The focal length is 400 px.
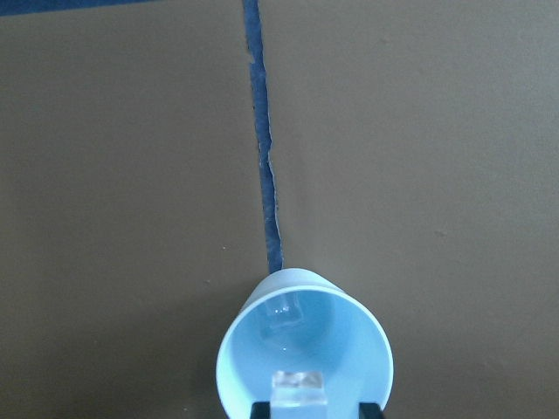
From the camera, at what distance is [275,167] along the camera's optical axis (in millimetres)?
251

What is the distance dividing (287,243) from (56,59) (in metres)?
0.180

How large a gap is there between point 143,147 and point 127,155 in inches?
0.46

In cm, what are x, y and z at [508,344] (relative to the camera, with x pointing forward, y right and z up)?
(26.2, 14.9, -8.9)

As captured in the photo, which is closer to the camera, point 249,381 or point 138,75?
point 249,381

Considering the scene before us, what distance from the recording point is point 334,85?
248 mm

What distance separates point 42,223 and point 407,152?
0.760 feet

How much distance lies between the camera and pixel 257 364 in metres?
0.229

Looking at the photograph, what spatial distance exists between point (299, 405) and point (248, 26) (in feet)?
0.685

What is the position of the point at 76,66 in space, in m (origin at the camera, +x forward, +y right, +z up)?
(0.244, -0.124, 0.086)

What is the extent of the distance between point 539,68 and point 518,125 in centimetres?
3.7

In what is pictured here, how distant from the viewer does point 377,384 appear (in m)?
0.186

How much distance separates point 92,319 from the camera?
25.6 centimetres

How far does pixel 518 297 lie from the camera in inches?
10.25

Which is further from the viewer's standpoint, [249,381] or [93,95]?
[93,95]

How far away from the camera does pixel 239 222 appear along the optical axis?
0.253 meters

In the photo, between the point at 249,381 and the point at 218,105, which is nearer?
the point at 249,381

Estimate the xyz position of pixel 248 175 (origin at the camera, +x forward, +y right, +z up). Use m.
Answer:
(0.251, -0.020, 0.020)

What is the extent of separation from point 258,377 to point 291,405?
0.082 m

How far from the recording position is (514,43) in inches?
9.80

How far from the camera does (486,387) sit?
0.865 feet
